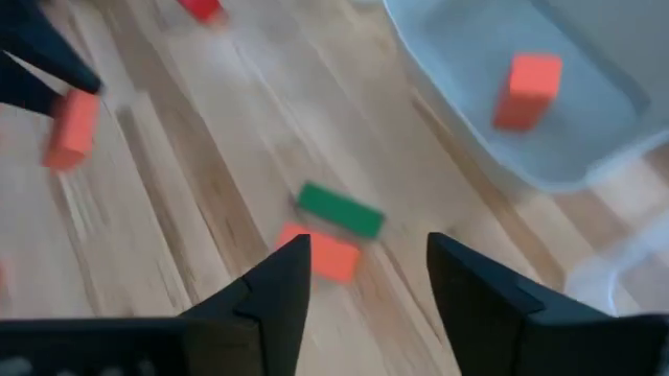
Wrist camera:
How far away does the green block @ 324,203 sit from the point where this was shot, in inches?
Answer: 11.4 in or so.
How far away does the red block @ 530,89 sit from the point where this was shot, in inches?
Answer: 8.8 in or so.
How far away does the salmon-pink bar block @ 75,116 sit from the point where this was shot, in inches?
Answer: 9.2 in or so.
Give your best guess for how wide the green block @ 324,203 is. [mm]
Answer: I'd put it at 24 mm.
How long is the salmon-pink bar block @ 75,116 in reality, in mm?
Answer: 59 mm or so.
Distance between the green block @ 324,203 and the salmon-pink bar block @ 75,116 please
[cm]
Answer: That's roughly 19.1 cm.
